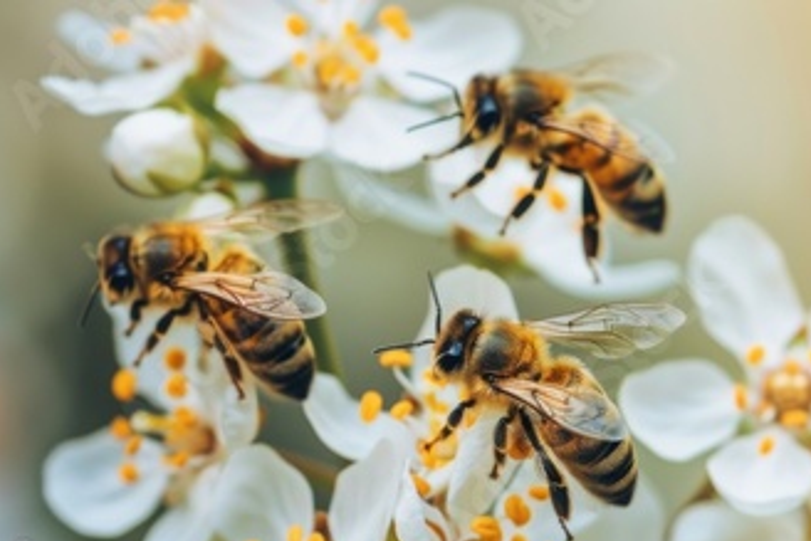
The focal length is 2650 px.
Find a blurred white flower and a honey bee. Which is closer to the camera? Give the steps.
Blurred white flower: pixel (789, 374), depth ≈ 15.2 cm
Honey bee: pixel (550, 391), depth ≈ 13.1 cm
Comparison: 13.1 < 15.2
Closer: honey bee
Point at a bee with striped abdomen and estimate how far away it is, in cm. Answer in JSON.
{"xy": [223, 287], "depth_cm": 13.6}
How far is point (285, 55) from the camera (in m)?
0.149
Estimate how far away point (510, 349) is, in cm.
13.2
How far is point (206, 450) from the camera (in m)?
0.147
